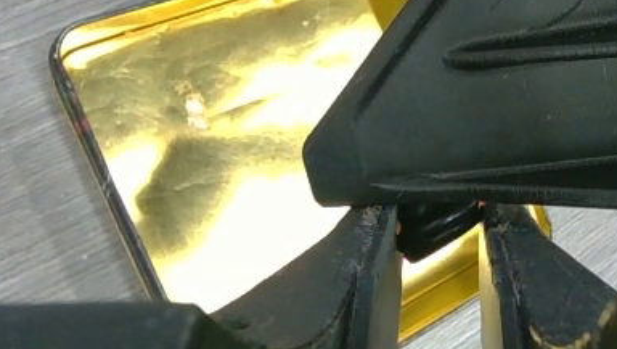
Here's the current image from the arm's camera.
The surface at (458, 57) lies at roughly 4 in from the camera.
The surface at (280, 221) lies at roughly 13 in from the camera.
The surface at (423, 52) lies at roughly 4 in from the camera.
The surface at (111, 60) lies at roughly 12 in from the camera.
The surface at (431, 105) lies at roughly 4 in from the camera.
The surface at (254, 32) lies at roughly 13 in from the camera.
